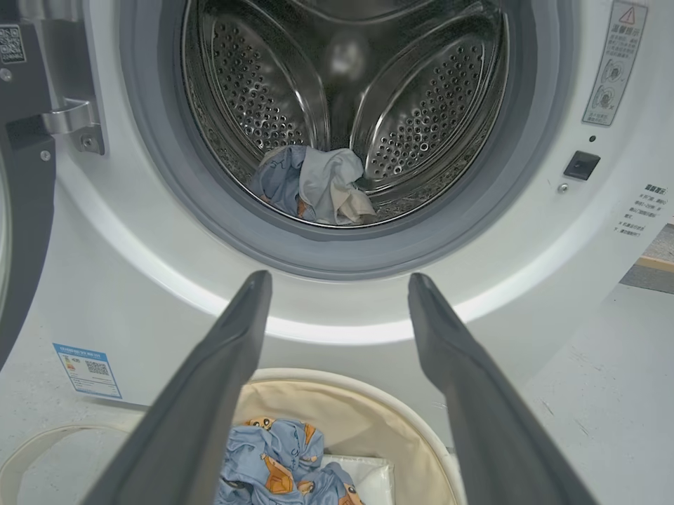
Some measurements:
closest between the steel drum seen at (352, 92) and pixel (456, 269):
pixel (456, 269)
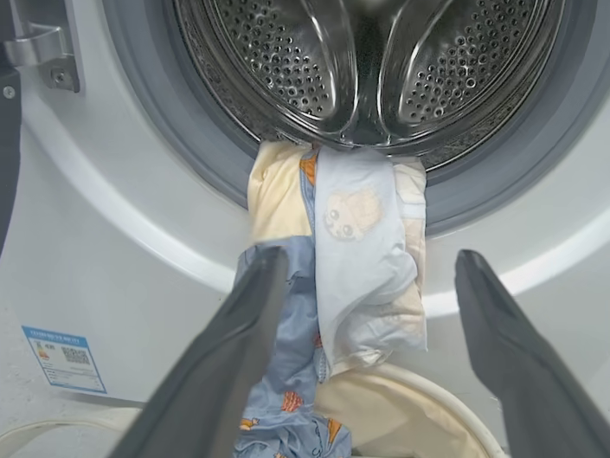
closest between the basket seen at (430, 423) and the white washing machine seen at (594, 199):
the white washing machine
